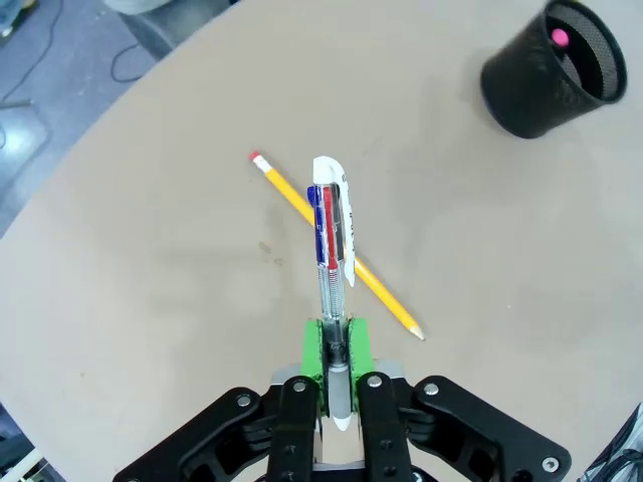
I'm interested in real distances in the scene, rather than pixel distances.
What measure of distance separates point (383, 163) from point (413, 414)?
0.639ft

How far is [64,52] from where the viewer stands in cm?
105.8

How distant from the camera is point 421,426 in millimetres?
97

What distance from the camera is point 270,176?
24.6cm

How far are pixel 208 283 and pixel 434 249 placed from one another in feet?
0.543

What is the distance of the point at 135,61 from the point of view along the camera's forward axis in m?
1.086

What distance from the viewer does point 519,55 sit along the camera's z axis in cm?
19.9

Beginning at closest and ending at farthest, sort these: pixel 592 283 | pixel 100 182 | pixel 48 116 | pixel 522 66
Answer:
pixel 522 66 < pixel 100 182 < pixel 592 283 < pixel 48 116

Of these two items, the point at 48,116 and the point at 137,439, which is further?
the point at 48,116

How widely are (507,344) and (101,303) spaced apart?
0.325m

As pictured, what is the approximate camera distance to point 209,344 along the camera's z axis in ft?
0.818

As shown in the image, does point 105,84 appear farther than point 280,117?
Yes

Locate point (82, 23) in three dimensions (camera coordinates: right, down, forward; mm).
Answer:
(-980, -916, 1060)

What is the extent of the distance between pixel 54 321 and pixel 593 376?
1.627ft

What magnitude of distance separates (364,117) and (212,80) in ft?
0.387

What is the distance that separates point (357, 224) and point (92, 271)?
20.5cm

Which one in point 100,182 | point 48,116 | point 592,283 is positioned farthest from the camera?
point 48,116

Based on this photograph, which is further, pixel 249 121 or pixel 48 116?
pixel 48 116

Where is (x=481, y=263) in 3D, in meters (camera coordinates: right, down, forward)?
(0.124, 0.013, 0.263)

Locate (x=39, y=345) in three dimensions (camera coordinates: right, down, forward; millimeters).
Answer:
(-242, 86, 238)

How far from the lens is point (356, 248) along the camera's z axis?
0.839 feet

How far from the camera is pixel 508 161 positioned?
0.866 feet

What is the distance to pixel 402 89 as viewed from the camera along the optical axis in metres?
0.258
